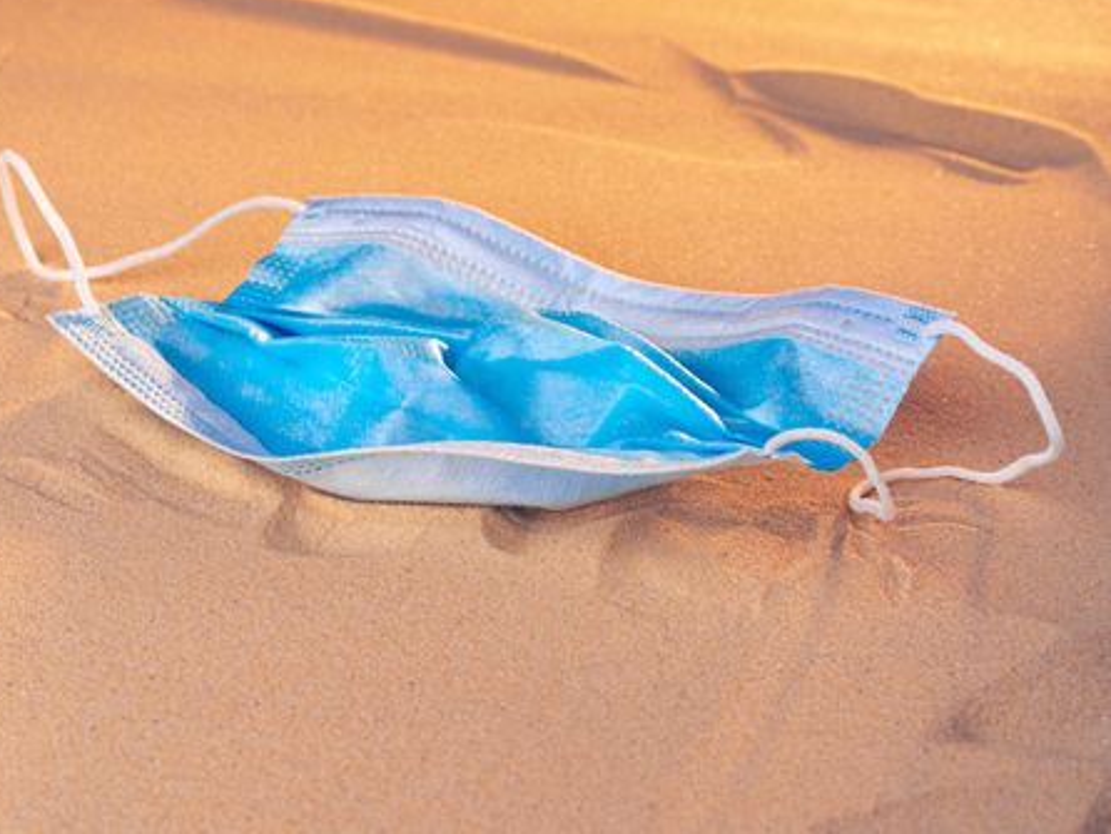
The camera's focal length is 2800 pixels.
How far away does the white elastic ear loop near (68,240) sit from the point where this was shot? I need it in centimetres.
Looks like 67.3 centimetres.
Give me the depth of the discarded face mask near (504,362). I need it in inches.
About 24.4 inches from the camera.
